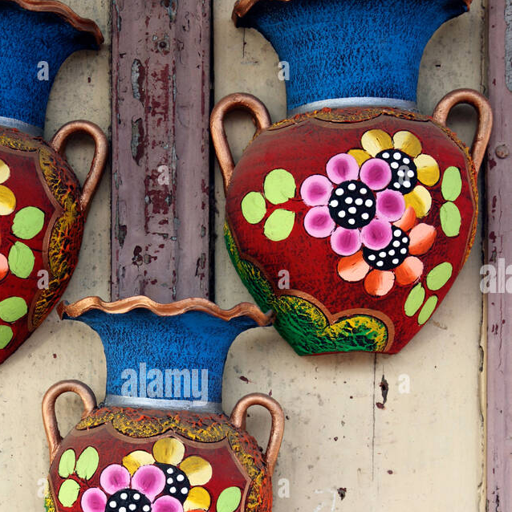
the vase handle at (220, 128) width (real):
1.4 inches.
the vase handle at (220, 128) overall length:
2.6 inches.
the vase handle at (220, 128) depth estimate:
32.6 inches.
